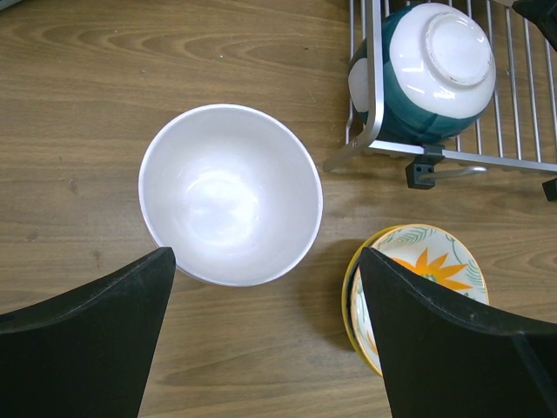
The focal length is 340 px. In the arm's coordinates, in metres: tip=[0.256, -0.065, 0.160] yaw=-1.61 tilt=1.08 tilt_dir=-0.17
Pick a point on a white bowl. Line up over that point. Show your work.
White bowl: pixel (228, 193)
Where the gripper would land: (242, 264)
Error right in the image ≈ -0.008 m
Error up in the image ≈ 0.056 m
Image right, in the arm's axes = (cos(yaw), sin(yaw)) = (cos(-1.61), sin(-1.61)) = (-0.039, -0.999)
Image up, in the arm's axes = (-sin(yaw), cos(yaw)) = (0.999, -0.039)
Move = error right × image right + error up × image up = -0.008 × (-0.039, -0.999) + 0.056 × (0.999, -0.039) = (0.056, 0.006) m
Target = tip + move = (0.256, -0.065) + (0.056, 0.006) = (0.312, -0.059) m
Length of the move = √(0.056² + 0.006²) = 0.056 m
Lined up already (within 0.02 m)? 0.056 ≥ 0.02, so no
